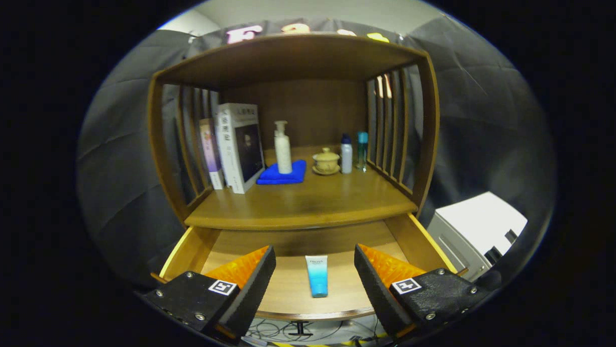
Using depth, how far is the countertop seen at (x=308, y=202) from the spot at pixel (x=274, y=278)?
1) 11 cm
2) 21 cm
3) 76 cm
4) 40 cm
2
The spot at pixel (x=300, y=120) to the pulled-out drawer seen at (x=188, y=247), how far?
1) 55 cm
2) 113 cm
1
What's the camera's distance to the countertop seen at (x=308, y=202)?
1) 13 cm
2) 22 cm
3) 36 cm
3
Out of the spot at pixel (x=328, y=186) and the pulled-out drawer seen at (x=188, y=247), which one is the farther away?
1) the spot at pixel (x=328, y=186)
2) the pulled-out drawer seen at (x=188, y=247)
1
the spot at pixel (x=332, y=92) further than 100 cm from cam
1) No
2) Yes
1
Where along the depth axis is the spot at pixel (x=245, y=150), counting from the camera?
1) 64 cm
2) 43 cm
2
